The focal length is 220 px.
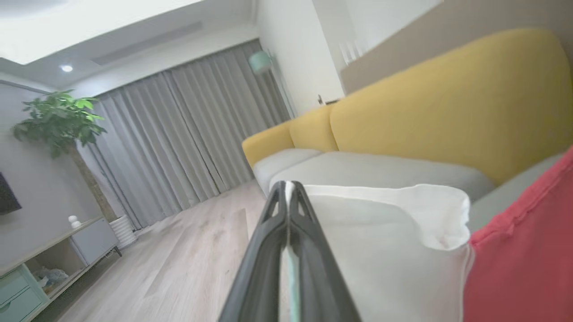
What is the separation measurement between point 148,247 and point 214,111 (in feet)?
6.858

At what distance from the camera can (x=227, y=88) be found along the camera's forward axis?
3.400 meters

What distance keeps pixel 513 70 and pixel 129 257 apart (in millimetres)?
3013

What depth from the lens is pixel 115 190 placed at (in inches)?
126.35

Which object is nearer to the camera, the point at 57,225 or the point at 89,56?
the point at 57,225

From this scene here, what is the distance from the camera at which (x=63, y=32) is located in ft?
7.344

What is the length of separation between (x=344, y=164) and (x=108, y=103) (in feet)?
11.890

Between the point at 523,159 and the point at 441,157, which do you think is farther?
the point at 441,157

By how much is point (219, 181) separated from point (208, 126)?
2.899ft

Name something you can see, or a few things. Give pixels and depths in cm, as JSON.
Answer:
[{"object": "yellow backrest", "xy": [447, 103], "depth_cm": 69.3}, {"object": "potted plant", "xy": [58, 120], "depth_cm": 222.3}]

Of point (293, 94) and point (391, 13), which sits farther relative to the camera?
point (293, 94)

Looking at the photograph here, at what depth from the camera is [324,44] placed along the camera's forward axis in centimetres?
177.7

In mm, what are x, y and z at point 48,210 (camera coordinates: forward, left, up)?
(2047, 2358, -405)

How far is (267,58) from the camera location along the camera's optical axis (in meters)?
2.941

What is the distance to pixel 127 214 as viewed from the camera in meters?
3.274

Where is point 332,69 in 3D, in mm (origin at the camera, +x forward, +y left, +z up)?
(1827, -391, 845)

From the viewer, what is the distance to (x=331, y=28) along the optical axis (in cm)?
172.8

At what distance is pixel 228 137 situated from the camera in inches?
137.07
